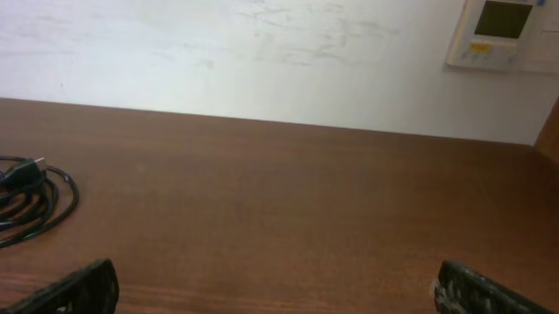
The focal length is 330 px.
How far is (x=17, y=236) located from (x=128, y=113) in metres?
0.324

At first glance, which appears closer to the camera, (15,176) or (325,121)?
(15,176)

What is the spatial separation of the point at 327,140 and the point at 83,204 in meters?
0.383

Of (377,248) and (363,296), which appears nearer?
(363,296)

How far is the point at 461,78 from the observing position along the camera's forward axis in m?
0.600

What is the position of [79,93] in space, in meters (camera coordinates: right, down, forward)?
(-0.367, -0.116, 0.598)

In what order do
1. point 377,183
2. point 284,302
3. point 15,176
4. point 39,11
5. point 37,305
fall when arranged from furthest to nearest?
point 39,11
point 377,183
point 15,176
point 284,302
point 37,305

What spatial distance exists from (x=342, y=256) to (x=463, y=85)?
449 mm

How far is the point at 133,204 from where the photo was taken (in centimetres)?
37.9

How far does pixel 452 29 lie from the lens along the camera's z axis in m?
0.557

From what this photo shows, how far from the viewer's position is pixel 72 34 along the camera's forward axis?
0.547 meters

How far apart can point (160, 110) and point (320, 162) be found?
1.051ft

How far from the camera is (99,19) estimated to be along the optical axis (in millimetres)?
536

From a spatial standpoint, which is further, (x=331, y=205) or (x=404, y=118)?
(x=404, y=118)

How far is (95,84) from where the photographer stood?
0.590m

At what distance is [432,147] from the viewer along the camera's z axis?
0.608m

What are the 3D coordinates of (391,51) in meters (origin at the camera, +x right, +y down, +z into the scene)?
(0.195, -0.185, 0.573)

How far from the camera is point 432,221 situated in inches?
16.22

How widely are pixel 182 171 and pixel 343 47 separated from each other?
34.3 centimetres

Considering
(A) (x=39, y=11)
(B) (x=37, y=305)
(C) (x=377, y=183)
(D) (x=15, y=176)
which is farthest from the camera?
(A) (x=39, y=11)

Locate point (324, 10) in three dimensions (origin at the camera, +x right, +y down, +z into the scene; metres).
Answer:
(0.073, -0.241, 0.538)

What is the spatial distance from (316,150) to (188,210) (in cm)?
24.7

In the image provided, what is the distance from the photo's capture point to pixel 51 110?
568mm
